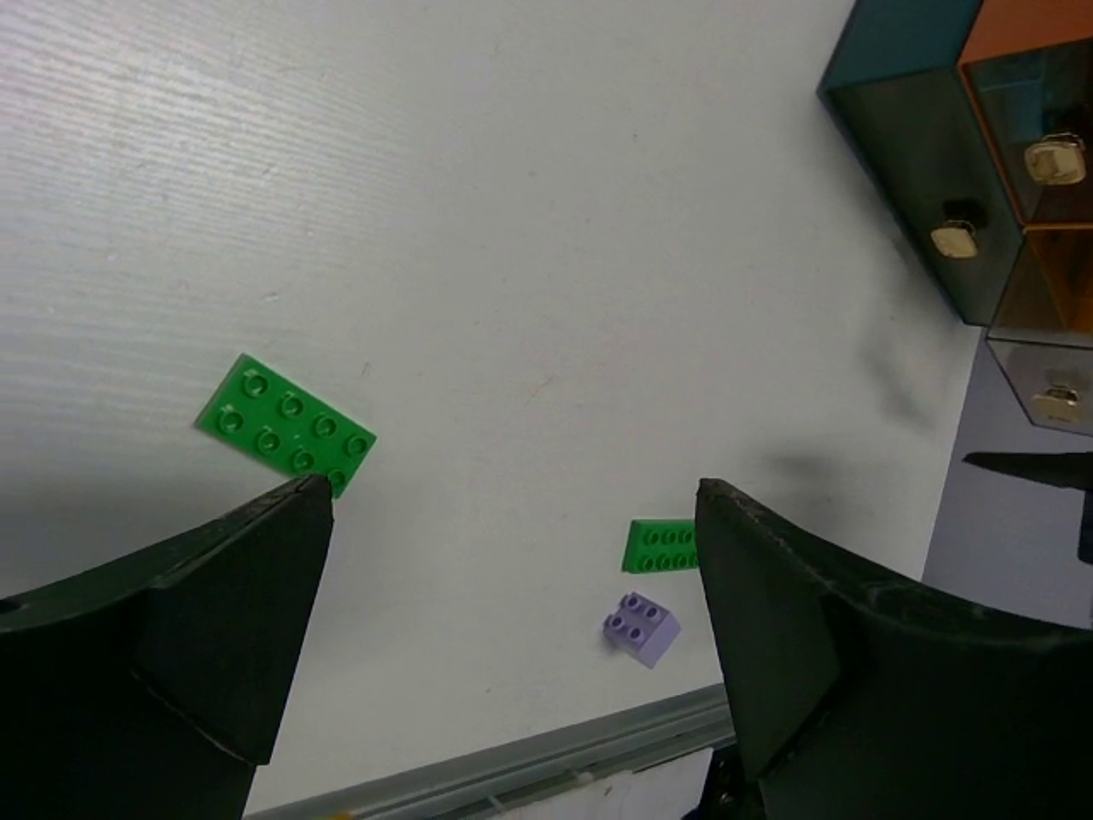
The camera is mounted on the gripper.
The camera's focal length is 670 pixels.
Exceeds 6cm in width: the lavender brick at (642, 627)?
no

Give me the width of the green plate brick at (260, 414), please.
3.2cm

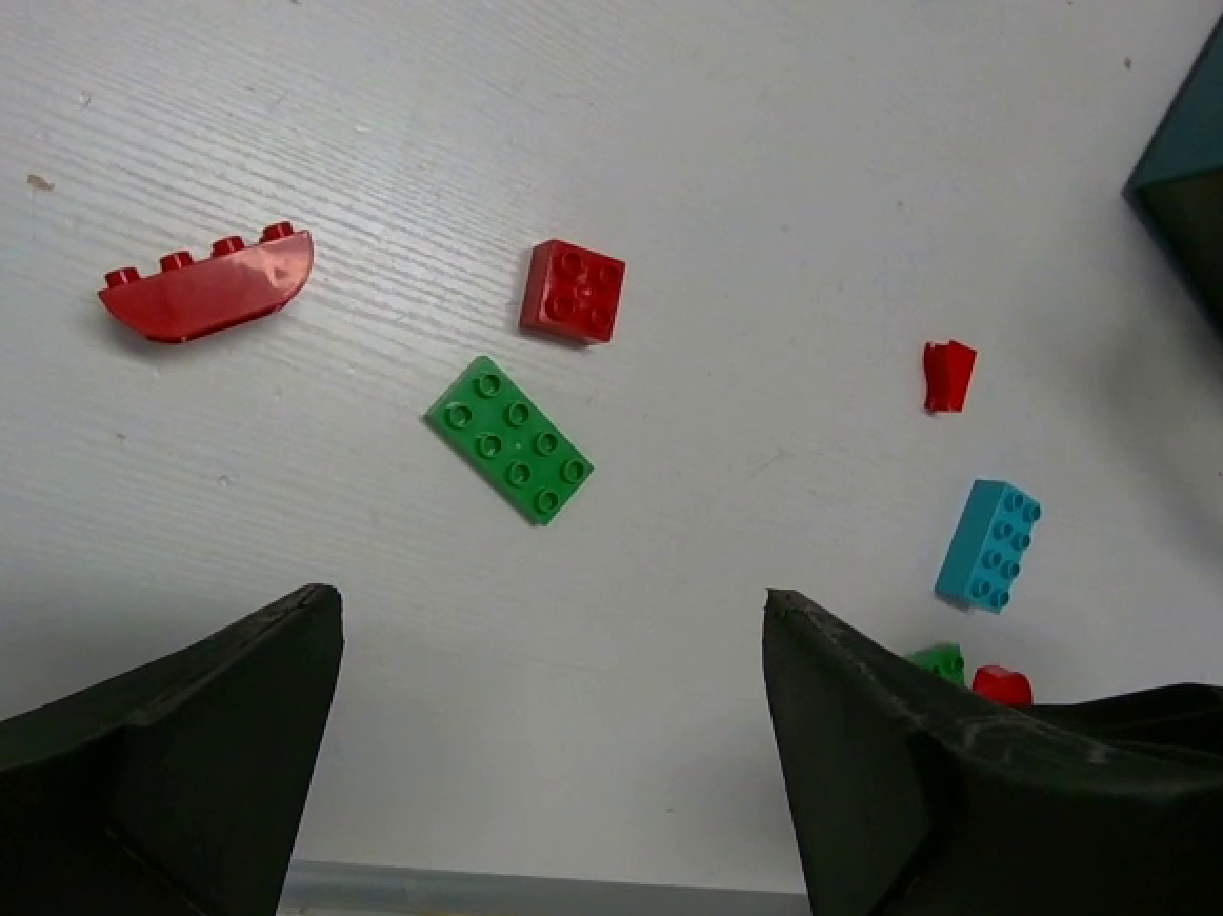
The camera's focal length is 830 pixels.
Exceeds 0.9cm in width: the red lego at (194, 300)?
yes

